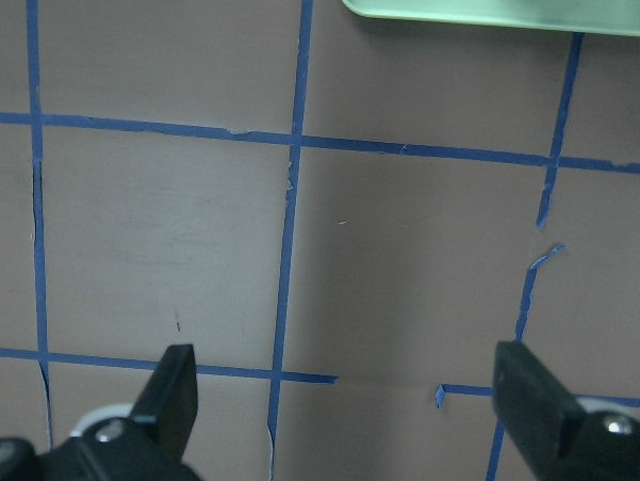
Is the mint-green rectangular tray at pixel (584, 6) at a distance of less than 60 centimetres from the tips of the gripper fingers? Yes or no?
yes
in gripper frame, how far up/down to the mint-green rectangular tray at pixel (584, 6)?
up by 17.5 centimetres
